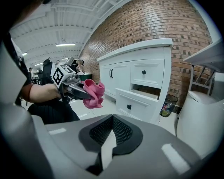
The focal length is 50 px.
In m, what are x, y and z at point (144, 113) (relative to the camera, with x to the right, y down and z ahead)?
(0.186, 0.143, 0.264)

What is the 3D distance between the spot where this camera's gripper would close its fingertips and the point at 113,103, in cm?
85.8

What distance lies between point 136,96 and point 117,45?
126.7 cm

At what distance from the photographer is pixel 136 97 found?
287 millimetres

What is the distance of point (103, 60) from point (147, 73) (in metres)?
0.66

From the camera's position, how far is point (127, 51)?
1.442 ft

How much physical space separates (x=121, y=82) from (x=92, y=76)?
87.87 inches

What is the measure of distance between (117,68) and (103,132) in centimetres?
62.7

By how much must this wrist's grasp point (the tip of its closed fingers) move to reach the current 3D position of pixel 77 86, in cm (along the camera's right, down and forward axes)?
(-13.0, -6.2, 7.6)

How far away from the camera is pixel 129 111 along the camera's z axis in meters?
0.36

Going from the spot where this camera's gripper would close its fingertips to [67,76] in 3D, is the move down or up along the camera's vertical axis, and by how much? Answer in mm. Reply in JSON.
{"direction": "up", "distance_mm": 97}

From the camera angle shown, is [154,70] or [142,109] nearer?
[142,109]

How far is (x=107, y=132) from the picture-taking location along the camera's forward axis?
0.281ft

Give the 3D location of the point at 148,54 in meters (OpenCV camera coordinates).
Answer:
(0.280, -0.274, 0.323)

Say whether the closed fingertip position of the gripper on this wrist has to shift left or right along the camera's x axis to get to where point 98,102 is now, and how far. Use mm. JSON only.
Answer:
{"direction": "left", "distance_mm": 47}

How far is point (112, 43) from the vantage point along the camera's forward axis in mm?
1086

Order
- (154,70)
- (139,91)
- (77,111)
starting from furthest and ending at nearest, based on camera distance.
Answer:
1. (77,111)
2. (139,91)
3. (154,70)

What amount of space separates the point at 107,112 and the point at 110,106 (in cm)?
15.9

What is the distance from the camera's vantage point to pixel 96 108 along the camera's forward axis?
81.9cm

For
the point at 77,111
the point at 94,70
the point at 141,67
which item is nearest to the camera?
the point at 141,67

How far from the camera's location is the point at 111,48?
45.58 inches

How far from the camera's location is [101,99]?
0.20 meters

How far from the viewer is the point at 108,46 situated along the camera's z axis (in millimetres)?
1220

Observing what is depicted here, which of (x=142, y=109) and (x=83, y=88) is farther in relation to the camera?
(x=142, y=109)

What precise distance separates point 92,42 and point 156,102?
9.588 feet

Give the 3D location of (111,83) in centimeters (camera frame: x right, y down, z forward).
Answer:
(-2.5, -7.7, 77.7)

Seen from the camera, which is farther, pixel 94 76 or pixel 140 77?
pixel 94 76
